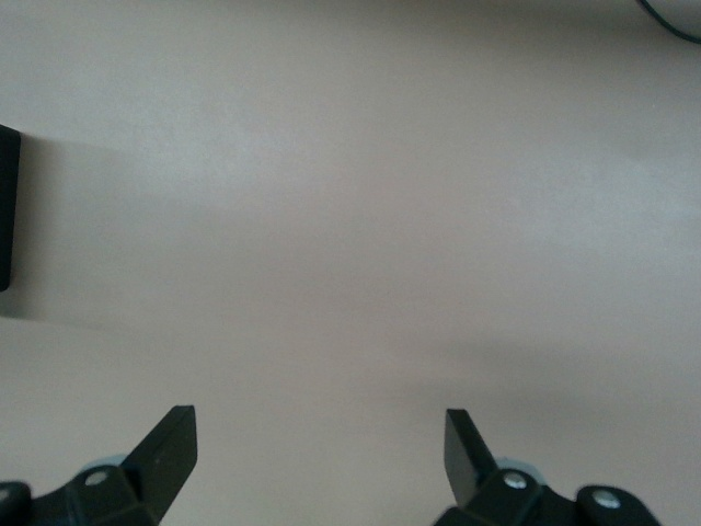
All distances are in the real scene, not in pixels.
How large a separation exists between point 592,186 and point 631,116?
10.5 cm

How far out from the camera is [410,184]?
0.572 m

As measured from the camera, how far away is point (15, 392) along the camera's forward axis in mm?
599

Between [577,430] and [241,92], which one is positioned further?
[577,430]

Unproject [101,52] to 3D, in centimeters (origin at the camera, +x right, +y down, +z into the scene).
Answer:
(-33.5, -28.3, 55.8)

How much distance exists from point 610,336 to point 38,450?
0.831m

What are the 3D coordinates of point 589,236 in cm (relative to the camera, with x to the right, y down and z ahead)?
(32.4, -3.9, 57.7)

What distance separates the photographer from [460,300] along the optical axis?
58.5cm

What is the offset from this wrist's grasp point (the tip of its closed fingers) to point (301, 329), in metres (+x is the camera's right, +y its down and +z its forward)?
(-0.061, 0.030, 0.426)

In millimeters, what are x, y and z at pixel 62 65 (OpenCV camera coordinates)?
(-387, -266, 559)

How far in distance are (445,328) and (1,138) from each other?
62.9 centimetres

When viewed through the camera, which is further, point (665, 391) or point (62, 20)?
point (665, 391)

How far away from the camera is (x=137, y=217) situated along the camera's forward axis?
0.577 meters

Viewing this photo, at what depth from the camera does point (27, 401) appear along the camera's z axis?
23.62 inches

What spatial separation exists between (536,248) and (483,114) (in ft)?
0.637

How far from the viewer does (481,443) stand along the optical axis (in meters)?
0.121

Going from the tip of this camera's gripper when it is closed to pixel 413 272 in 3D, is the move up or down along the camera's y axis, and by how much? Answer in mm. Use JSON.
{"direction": "up", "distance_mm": 49}

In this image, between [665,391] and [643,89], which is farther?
[665,391]

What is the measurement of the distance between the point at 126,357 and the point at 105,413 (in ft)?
0.292

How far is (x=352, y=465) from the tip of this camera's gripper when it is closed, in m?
0.500

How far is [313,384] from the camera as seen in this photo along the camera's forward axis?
597 millimetres

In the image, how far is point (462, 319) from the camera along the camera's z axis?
58.8cm

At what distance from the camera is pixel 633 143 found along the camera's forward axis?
565 millimetres

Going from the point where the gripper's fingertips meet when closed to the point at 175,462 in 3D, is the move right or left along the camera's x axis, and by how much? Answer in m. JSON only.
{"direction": "left", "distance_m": 0.045}

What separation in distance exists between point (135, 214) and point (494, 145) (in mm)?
496
